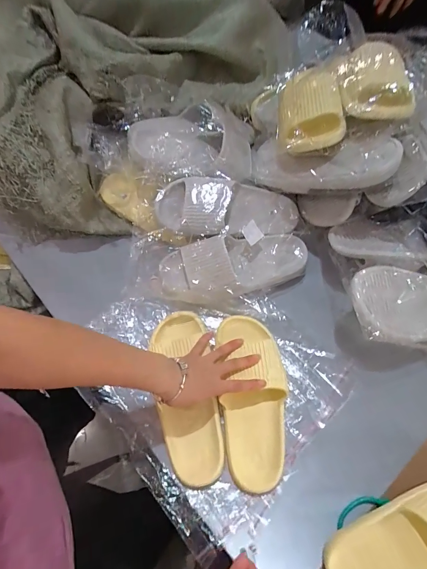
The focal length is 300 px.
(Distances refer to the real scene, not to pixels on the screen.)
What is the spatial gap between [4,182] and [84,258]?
0.598 ft

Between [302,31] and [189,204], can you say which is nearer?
[189,204]

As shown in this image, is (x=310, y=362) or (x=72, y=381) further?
(x=310, y=362)

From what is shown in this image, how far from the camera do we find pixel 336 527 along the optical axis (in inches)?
16.72

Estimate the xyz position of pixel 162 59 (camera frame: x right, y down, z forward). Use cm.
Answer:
(-10.8, -48.3, 65.3)

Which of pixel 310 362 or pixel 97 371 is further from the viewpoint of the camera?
pixel 310 362

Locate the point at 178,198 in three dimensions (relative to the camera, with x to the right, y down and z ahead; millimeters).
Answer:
(-60, -147, 519)

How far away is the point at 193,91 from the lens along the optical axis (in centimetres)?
66.7

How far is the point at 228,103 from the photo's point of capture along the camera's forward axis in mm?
672

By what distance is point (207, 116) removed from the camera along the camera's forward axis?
1.917ft

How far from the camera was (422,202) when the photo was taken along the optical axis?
1.495ft

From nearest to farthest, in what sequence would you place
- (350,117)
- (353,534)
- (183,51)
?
(353,534) → (350,117) → (183,51)

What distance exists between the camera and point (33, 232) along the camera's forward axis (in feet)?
2.017

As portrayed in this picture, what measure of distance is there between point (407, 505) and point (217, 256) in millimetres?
427

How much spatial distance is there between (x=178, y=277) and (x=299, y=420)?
11.77 inches

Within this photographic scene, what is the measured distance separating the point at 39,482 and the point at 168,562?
490 millimetres

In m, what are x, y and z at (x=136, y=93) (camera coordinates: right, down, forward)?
(-0.137, -0.340, 0.542)

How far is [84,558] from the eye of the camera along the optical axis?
2.019 feet

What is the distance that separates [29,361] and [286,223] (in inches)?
17.88

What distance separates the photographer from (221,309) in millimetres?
550

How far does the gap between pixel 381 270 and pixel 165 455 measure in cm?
43.2

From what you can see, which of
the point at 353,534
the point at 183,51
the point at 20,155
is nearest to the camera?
the point at 353,534

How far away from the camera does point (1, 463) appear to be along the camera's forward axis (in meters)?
0.310
